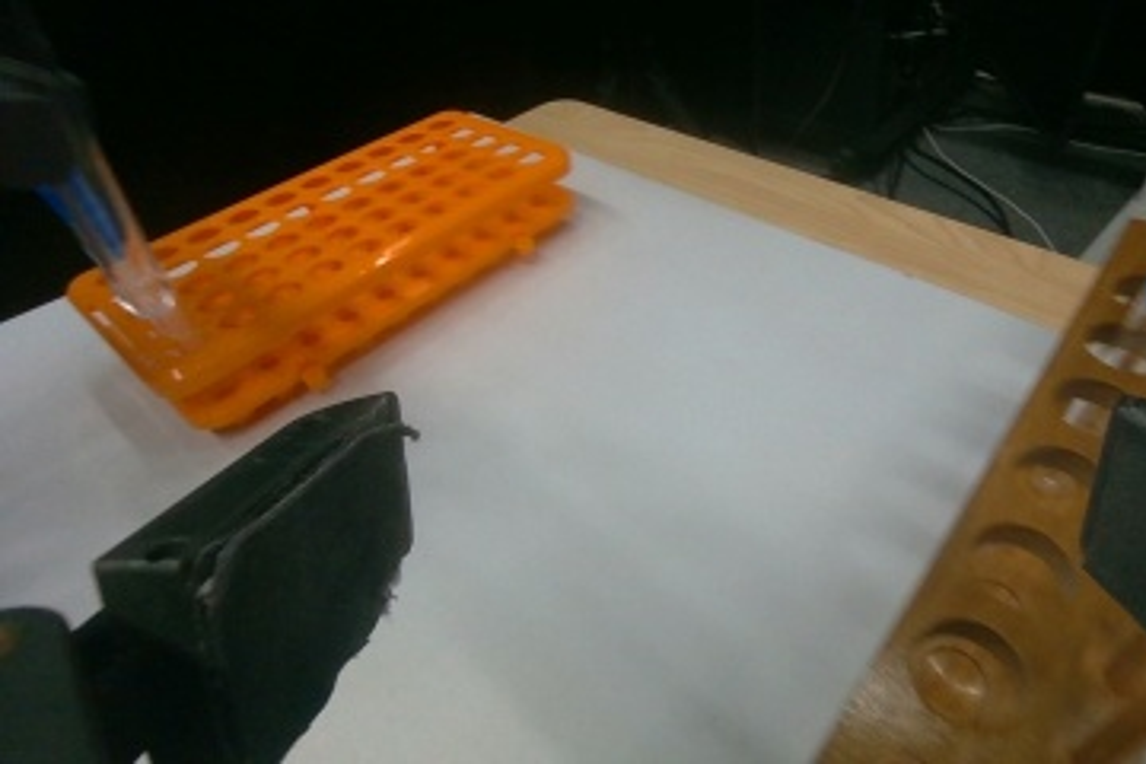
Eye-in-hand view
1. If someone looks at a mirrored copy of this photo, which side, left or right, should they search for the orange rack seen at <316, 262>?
right
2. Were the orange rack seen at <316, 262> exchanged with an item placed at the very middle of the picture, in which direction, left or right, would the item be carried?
left
